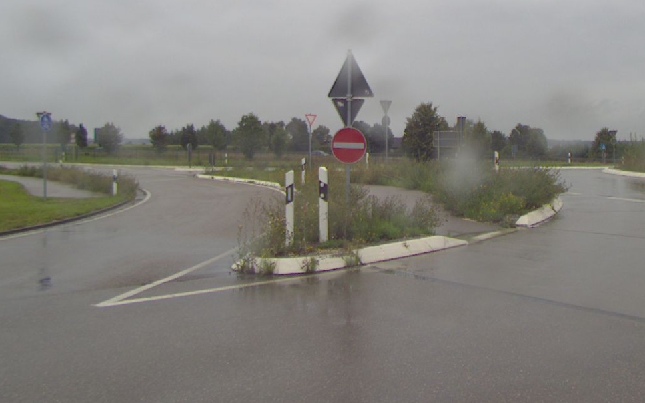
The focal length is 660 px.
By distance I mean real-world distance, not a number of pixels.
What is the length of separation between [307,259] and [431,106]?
5242 cm

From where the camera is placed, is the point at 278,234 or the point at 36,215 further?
the point at 36,215

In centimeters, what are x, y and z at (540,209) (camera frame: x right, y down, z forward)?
(479, 17, 1416)

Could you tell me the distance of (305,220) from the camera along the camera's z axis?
425 inches

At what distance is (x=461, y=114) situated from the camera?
41.9 meters

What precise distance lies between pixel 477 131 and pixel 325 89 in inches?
2443

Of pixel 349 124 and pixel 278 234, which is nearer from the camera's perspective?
pixel 278 234

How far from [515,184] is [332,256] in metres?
7.07

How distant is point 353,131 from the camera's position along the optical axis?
11024 mm

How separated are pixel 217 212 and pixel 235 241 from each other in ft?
25.4

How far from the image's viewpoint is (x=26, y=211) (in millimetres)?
18158

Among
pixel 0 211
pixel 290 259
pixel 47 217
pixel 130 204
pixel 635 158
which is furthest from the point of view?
pixel 635 158

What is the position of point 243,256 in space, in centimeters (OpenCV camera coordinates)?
(-102, 69, 877)

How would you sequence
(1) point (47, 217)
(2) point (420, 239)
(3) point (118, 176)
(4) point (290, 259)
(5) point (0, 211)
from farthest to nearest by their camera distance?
(3) point (118, 176) > (5) point (0, 211) > (1) point (47, 217) > (2) point (420, 239) > (4) point (290, 259)

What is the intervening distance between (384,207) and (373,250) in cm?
223

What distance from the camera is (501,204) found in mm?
13388

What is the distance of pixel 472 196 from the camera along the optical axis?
14.3 m

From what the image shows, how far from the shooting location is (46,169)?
38424mm

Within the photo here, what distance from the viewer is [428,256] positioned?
10.4 m

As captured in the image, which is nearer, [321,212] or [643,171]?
[321,212]

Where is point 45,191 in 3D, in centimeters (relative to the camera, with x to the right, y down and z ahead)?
(-1032, -42, 2535)

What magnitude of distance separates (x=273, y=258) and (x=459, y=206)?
6.68 metres

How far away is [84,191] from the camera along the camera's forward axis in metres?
25.4
